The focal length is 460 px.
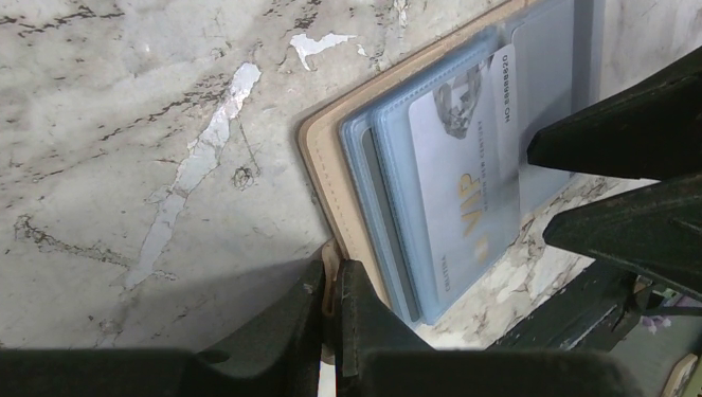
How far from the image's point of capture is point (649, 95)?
0.162 meters

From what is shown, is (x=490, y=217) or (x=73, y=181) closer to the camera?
(x=73, y=181)

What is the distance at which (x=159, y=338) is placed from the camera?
123 mm

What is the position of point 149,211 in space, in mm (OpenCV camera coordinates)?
(-48, 3, 111)

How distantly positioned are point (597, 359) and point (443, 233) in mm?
131

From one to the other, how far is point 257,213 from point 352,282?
0.033m

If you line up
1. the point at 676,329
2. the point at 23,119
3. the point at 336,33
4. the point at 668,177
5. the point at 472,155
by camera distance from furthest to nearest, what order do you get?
the point at 676,329 > the point at 668,177 > the point at 472,155 > the point at 336,33 > the point at 23,119

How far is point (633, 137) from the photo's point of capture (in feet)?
0.569

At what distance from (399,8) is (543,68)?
7.9cm

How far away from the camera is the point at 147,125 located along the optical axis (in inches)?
4.09

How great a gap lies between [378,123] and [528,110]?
8.4 cm

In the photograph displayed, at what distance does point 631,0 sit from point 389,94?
0.531 ft

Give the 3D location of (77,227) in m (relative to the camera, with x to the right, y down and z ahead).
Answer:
(-0.061, 0.006, 0.102)

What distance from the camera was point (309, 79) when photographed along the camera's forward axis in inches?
4.96

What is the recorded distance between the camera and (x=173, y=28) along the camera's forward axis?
101mm

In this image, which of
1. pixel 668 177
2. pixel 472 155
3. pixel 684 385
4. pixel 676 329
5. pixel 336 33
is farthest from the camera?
pixel 684 385

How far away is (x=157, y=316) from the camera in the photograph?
4.74 inches

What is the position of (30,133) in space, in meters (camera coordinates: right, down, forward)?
(-0.064, -0.013, 0.091)

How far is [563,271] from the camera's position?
27.9cm

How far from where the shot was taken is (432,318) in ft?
0.570

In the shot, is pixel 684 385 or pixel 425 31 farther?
pixel 684 385

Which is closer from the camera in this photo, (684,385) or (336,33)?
(336,33)

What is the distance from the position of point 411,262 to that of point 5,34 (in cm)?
12.2
